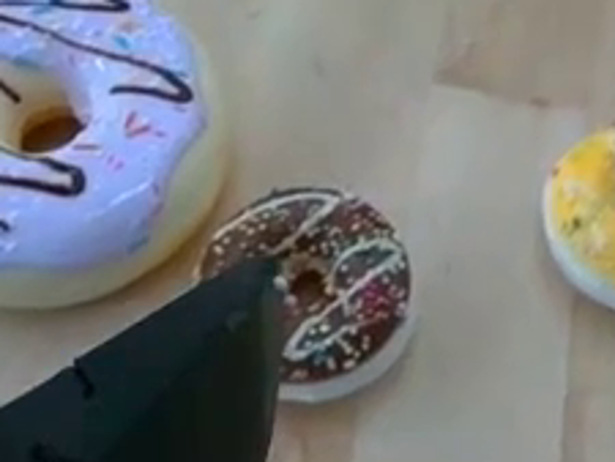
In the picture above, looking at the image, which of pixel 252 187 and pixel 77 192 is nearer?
pixel 77 192

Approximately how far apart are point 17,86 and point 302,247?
0.256ft

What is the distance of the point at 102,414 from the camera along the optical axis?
0.070 meters

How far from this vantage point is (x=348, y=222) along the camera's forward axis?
0.199 m

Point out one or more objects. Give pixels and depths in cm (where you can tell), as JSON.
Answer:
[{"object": "lilac donut", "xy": [39, 138]}, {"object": "brown donut", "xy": [332, 282], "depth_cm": 19.3}]

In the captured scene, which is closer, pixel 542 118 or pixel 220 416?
pixel 220 416

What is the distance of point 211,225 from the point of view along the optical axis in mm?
220

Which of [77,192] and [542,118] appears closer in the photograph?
[77,192]

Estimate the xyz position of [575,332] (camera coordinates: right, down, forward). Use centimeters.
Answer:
(6.2, 2.4, 20.2)

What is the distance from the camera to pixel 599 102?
23.5 centimetres

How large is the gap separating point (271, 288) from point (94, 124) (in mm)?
117

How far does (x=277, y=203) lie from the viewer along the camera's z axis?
20.2 cm

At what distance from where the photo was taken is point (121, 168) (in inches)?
7.73

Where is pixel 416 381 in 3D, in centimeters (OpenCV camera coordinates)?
(2.5, 3.3, 19.9)

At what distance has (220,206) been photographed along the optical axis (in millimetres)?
223

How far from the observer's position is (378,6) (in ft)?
0.836

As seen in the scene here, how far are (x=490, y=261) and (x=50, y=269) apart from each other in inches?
3.87

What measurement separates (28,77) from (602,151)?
0.450 feet
